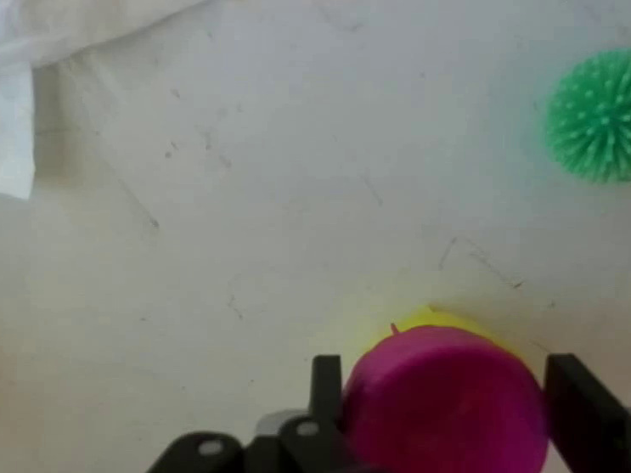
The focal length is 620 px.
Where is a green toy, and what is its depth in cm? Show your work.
Location: (616, 116)
Endpoints: (605, 183), (624, 48)
Apparent span = √((624 − 605)² + (183 − 48)²) = 136 px
True span ≈ 3.8 cm
Depth = focal length × true span ÷ apparent span = 620 × 3.8 ÷ 136 = 17.3 cm
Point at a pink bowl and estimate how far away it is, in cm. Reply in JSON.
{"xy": [448, 432], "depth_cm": 18.2}
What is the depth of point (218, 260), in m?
0.209
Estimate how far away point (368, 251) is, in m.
0.214
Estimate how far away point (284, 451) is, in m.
0.118
